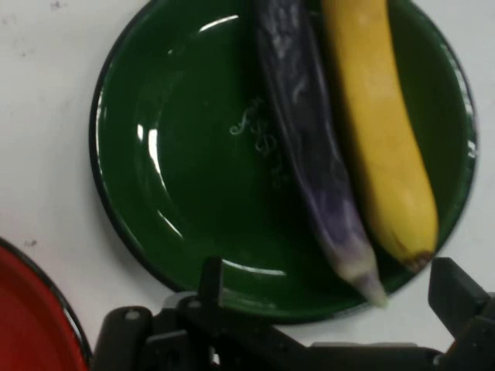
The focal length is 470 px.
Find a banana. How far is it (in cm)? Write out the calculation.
Location: (383, 140)
Edge pixels: (350, 138), (411, 124)
Size in pixels = √((411 − 350)² + (138 − 124)²) = 63 px
Actual size ≈ 3.2 cm
Distance = focal length × actual size ÷ size in pixels = 470 × 3.2 ÷ 63 = 23.9 cm
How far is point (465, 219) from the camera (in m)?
0.29
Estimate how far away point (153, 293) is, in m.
0.28
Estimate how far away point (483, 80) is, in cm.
30.5
